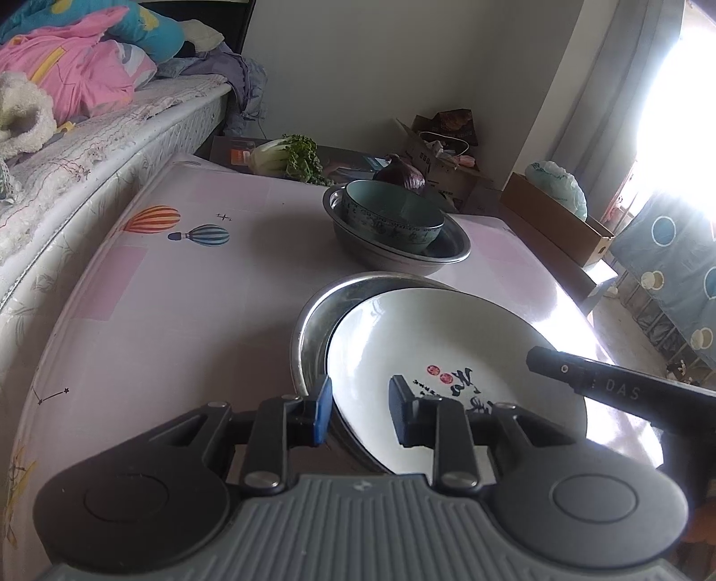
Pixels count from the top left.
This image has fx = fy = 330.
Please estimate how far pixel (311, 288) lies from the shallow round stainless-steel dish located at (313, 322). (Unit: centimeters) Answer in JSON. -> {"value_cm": 8.8}
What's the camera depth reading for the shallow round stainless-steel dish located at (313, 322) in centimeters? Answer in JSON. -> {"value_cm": 21.8}
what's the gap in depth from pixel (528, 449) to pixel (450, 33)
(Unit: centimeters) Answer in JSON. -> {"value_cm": 131.1}
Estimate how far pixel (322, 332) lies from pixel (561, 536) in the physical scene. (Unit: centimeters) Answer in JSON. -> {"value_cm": 19.2}
